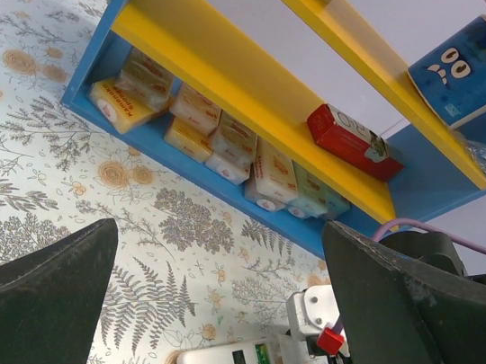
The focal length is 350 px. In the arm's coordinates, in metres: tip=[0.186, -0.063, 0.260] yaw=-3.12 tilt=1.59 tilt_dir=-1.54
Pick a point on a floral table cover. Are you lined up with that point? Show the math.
Floral table cover: pixel (203, 278)
Spot straight below the gripper: (38, 355)
Error right in the image ≈ 0.161 m
Error up in the image ≈ 0.119 m
Image right, in the arm's axes = (cos(yaw), sin(yaw)) = (cos(-3.12), sin(-3.12)) = (-1.000, -0.022)
Image up, in the arm's axes = (-sin(yaw), cos(yaw)) = (0.022, -1.000)
Move = error right × image right + error up × image up = 0.161 × (-1.000, -0.022) + 0.119 × (0.022, -1.000) = (-0.158, -0.123) m
Goal = tip + move = (0.186, -0.063) + (-0.158, -0.123) = (0.028, -0.186) m
Distance to move = √((-0.158)² + (-0.123)²) = 0.200 m
Lined up (within 0.02 m)? 0.200 ≥ 0.02, so no
